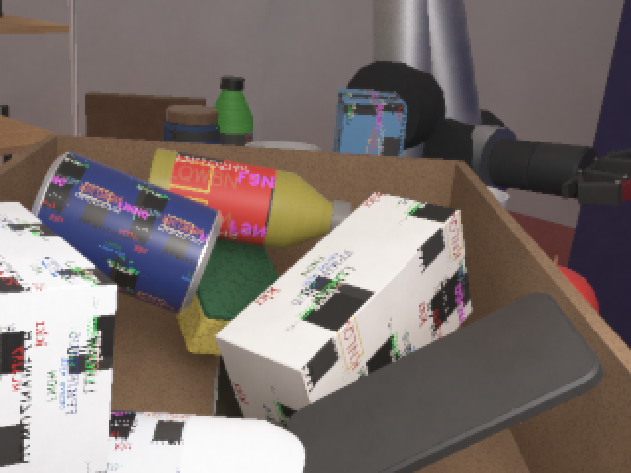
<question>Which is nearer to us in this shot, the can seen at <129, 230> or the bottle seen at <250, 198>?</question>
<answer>That's the can.</answer>
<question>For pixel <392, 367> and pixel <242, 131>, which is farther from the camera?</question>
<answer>Pixel <242, 131> is the more distant one.</answer>
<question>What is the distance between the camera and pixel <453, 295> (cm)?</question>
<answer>Around 50.7 cm.</answer>
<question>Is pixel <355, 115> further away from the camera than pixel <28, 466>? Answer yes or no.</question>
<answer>Yes.</answer>
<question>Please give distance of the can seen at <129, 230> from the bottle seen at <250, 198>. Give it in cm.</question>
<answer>Best guess: 11.0 cm.</answer>
